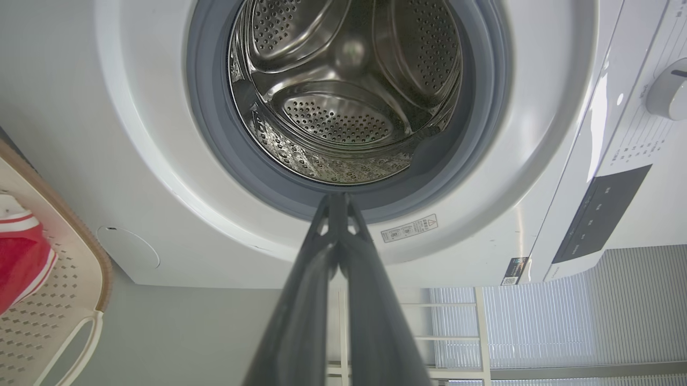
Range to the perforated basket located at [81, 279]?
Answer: About 0.345 metres
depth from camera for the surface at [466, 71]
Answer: About 0.264 metres
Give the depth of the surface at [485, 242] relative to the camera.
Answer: About 0.363 metres
